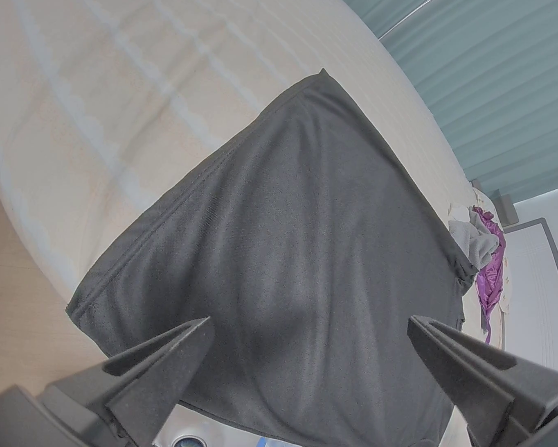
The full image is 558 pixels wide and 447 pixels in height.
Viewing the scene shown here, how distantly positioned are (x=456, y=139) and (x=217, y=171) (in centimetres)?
181.8

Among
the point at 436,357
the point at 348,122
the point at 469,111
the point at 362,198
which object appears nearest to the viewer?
the point at 436,357

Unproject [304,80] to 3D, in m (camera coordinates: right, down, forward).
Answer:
(0.033, -0.214, 0.278)

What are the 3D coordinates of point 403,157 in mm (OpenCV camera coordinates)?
(275, -149, 409)

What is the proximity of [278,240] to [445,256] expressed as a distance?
0.425m

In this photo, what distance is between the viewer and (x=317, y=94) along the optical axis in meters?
0.280

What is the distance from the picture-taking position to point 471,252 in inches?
17.00

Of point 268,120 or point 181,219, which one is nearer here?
point 181,219

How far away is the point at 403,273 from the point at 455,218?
40.3 cm

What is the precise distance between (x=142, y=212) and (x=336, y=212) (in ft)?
0.600

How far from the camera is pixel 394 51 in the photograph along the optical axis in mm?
1047

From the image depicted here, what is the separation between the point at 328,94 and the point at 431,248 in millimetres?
343

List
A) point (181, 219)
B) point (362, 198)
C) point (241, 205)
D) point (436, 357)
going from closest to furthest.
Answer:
point (436, 357) → point (181, 219) → point (241, 205) → point (362, 198)

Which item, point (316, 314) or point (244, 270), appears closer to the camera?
point (244, 270)

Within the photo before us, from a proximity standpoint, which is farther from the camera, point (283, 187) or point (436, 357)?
point (283, 187)

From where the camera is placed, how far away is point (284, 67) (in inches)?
10.56

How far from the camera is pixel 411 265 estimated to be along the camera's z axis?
0.948 feet

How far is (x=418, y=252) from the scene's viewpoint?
0.313m

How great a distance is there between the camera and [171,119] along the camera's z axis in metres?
0.164

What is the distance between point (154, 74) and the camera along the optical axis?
16.2 cm

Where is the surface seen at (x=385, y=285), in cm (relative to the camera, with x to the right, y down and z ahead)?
(13.2, 7.9, 24.1)

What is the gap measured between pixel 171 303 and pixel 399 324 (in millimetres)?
265

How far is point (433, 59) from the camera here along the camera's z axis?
0.938 metres
